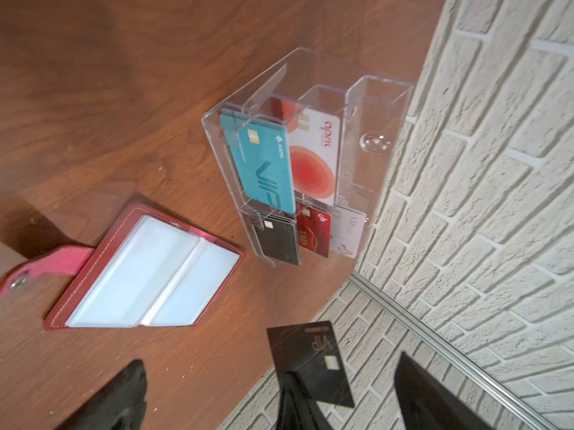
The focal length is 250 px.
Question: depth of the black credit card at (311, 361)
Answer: Approx. 19.6 cm.

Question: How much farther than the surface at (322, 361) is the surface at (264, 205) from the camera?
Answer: Approx. 6.8 cm.

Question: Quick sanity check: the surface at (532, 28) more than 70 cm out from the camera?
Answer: No.

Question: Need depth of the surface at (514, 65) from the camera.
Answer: Approx. 37.1 cm.

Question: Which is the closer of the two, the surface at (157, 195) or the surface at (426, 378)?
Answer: The surface at (426, 378).

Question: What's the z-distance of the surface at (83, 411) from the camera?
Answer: Approx. 6.3 cm.

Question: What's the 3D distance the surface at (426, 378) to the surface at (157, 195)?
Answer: Approx. 18.2 cm.

